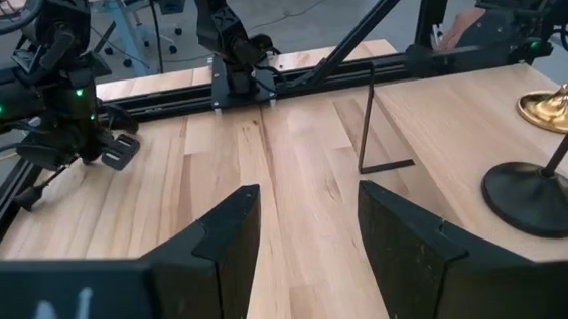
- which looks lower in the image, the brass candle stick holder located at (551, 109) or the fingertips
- the fingertips
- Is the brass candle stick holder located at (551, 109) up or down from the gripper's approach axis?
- down
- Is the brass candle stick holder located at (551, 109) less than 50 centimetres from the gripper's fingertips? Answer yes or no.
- yes
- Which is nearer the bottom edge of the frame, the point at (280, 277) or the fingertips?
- the point at (280, 277)
